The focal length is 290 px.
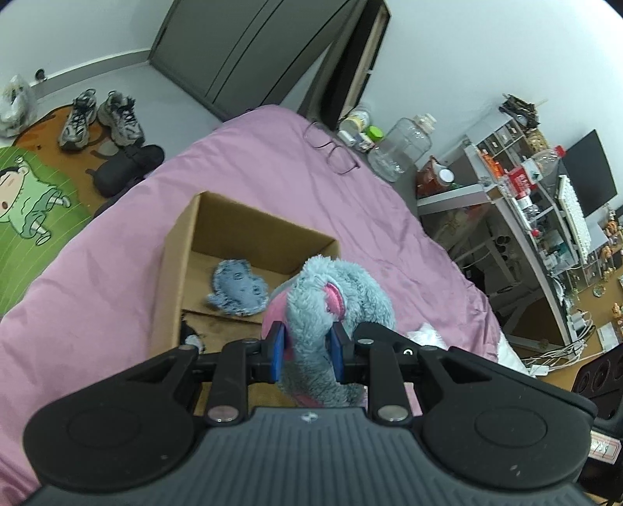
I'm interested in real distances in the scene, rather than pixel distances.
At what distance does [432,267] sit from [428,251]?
0.143 ft

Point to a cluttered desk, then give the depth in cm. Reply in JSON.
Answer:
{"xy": [537, 217], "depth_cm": 77.3}

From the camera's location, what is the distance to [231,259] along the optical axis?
31.6cm

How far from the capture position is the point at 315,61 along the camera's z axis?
93.2cm

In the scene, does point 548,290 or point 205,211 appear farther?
point 548,290

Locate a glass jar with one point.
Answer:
[401, 150]

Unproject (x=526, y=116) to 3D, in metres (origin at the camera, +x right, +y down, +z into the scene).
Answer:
(0.753, -0.492, 0.699)

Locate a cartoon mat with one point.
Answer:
[30,187]

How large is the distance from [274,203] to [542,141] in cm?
96.9

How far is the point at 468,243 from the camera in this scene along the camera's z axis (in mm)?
1039

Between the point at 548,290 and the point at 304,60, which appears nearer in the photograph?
the point at 548,290

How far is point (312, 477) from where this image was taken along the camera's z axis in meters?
0.042

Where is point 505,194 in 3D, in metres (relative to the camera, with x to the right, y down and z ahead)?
(0.494, -0.162, 0.594)

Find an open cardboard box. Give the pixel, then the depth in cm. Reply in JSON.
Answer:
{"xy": [182, 249], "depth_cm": 20.5}

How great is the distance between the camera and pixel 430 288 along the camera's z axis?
57.3 cm

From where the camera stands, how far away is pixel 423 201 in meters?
0.871

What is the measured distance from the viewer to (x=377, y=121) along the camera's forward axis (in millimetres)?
1019

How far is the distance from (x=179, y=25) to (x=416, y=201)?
1.321m

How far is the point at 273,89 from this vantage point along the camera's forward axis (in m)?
1.053

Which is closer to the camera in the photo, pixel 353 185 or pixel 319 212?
pixel 319 212

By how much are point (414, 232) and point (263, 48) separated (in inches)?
37.81
